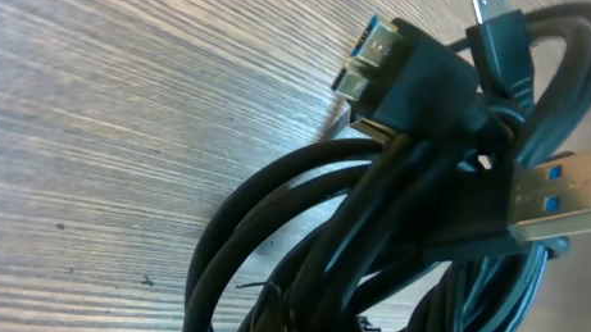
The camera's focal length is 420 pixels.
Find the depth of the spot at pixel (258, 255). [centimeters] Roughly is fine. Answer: Looks like 24cm.
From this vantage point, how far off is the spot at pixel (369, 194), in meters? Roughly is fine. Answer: The camera is 0.09m from the spot at pixel (369, 194).
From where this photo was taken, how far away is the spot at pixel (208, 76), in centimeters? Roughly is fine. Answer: 20cm.
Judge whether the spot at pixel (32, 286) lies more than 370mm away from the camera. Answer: no
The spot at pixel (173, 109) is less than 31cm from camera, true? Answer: yes
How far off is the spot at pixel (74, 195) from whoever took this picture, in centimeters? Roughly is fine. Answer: Looks like 18cm.
